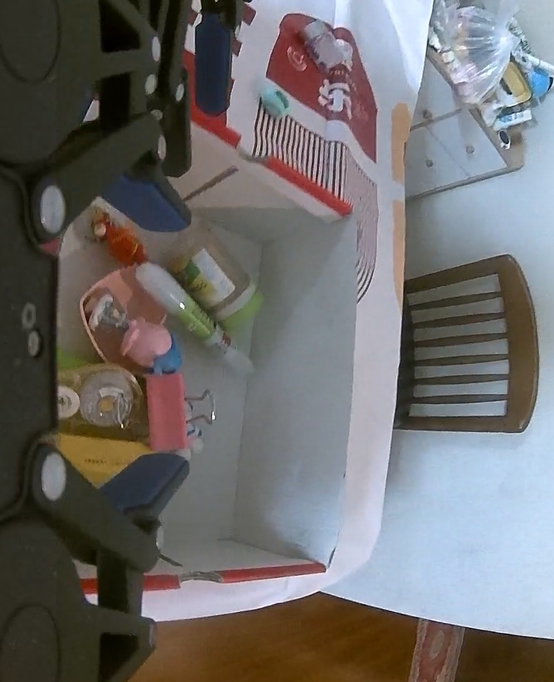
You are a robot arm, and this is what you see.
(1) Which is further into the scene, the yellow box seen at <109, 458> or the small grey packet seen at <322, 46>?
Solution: The farther one is the small grey packet.
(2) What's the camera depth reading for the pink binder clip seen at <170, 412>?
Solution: Its depth is about 28.2 cm.
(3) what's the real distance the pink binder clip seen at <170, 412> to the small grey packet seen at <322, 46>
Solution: Around 50.1 cm, point to point.
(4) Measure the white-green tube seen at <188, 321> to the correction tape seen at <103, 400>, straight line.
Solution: Looks like 8.3 cm.
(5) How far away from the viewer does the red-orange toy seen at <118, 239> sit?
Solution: Its depth is about 29.6 cm.
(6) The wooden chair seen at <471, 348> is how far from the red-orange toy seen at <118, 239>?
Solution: It comes to 103.8 cm.
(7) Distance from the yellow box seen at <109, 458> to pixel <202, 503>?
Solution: ~10.6 cm
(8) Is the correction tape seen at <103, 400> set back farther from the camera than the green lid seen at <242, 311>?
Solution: no
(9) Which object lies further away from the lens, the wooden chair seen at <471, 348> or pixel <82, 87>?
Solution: Farther: the wooden chair seen at <471, 348>
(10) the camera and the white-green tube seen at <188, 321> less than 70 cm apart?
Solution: yes
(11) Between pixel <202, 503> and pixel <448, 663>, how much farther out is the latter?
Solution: Around 167.3 cm deeper.
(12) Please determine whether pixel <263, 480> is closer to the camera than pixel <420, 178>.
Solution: yes
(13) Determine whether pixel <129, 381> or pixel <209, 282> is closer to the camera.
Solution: Pixel <129, 381>, by the look of it.
